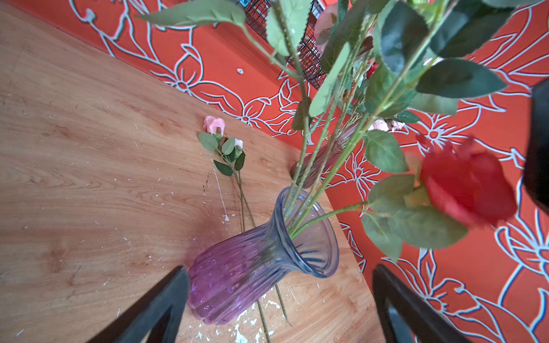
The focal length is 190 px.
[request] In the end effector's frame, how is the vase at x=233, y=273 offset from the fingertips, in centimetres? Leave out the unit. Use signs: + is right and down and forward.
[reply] [-6, 14, 10]
